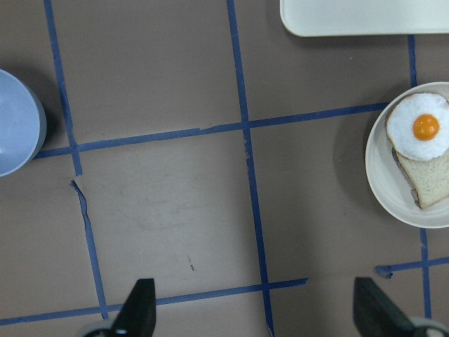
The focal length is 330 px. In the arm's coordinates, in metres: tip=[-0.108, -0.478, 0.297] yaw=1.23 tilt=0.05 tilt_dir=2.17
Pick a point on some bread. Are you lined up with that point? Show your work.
Bread: at (428, 177)
Where the gripper would land: (230, 195)
Error right in the image ~ 0.274 m
Error up in the image ~ 0.020 m
Image right, in the arm's axes = (cos(yaw), sin(yaw)) = (cos(1.23), sin(1.23)) = (0.334, 0.942)
Image up, in the arm's axes = (-sin(yaw), cos(yaw)) = (-0.942, 0.334)
Move = error right * image right + error up * image up = 0.274 * (0.334, 0.942) + 0.020 * (-0.942, 0.334) = (0.073, 0.265) m
Goal = tip + move = (-0.108, -0.478) + (0.073, 0.265) = (-0.035, -0.213) m
Length of the move = sqrt(0.073**2 + 0.265**2) = 0.275 m
Lined up (within 0.02 m)? 0.275 >= 0.02, so no
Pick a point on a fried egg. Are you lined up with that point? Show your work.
Fried egg: at (418, 121)
Where the gripper would land: (230, 195)
Error right in the image ~ 0.249 m
Error up in the image ~ 0.096 m
Image right, in the arm's axes = (cos(yaw), sin(yaw)) = (cos(1.23), sin(1.23)) = (0.334, 0.942)
Image up, in the arm's axes = (-sin(yaw), cos(yaw)) = (-0.942, 0.334)
Move = error right * image right + error up * image up = 0.249 * (0.334, 0.942) + 0.096 * (-0.942, 0.334) = (-0.007, 0.267) m
Goal = tip + move = (-0.108, -0.478) + (-0.007, 0.267) = (-0.115, -0.211) m
Length of the move = sqrt((-0.007)**2 + 0.267**2) = 0.267 m
Lined up (within 0.02 m)? 0.267 >= 0.02, so no
